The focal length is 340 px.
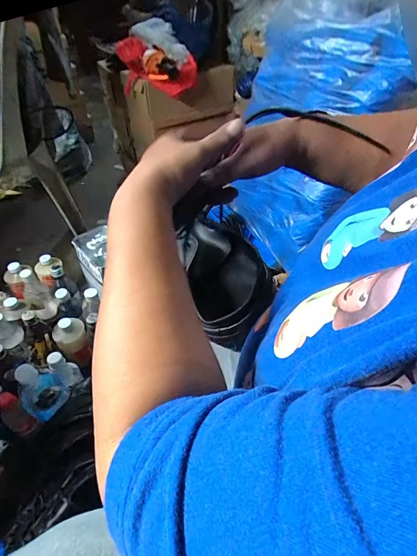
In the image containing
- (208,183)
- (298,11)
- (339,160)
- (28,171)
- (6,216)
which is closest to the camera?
(208,183)

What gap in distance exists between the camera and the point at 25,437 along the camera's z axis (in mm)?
654

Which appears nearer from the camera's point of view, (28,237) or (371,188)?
(371,188)

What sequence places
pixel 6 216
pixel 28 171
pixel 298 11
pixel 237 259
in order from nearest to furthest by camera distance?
pixel 237 259
pixel 298 11
pixel 28 171
pixel 6 216

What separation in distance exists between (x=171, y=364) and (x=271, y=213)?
680 mm

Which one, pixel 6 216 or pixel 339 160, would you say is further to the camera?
pixel 6 216

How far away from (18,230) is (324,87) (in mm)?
1043

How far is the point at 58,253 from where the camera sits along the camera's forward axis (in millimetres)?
1280

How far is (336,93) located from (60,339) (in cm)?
78.0

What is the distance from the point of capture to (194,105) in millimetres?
1052

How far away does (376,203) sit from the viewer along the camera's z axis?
25.1 cm

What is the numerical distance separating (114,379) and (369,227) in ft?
0.643

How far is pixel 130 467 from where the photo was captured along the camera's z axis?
15.0 cm

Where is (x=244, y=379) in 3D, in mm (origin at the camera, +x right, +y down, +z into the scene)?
(32, 89, 297)

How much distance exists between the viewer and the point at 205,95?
3.515 feet

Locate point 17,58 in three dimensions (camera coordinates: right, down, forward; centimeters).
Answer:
(-41.9, -48.2, 74.5)

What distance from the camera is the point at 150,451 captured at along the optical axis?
14.8 centimetres

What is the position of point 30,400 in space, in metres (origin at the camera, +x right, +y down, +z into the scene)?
(-0.327, 0.226, 0.618)

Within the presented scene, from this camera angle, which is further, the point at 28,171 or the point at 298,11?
the point at 28,171

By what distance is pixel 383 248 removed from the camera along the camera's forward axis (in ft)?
0.694

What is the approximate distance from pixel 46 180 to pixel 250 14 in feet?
2.339

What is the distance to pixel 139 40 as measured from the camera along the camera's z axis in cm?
97.3
